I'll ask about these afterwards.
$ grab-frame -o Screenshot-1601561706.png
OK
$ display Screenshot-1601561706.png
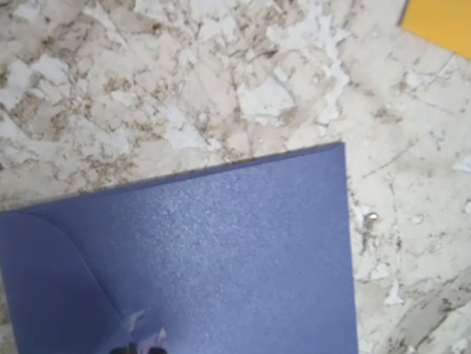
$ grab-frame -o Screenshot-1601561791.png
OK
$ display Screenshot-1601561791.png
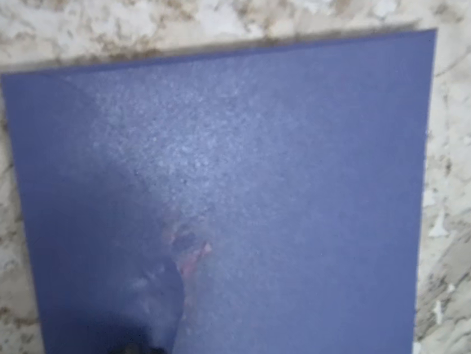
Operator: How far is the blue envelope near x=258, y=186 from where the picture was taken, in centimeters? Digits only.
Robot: 10.1
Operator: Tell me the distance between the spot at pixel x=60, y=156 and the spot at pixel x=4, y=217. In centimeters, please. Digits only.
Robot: 1.8
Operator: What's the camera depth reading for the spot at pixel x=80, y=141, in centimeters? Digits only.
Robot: 7.7
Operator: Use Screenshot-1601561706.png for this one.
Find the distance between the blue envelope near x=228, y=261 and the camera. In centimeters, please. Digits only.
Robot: 12.3
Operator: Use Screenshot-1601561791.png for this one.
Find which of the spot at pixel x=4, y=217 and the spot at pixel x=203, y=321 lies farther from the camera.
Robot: spot at pixel x=203, y=321
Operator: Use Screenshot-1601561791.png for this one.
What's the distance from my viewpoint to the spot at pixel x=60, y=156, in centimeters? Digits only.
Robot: 7.6
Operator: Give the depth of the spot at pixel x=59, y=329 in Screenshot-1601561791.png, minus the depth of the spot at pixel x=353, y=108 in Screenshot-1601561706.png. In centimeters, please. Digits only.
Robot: -4.7
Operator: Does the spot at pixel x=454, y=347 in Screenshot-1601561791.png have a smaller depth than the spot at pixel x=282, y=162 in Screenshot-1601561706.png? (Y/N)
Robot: N
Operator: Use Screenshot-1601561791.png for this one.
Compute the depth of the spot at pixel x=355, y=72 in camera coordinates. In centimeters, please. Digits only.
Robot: 10.6
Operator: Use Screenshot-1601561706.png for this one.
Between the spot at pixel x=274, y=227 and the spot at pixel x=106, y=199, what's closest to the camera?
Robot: spot at pixel x=106, y=199
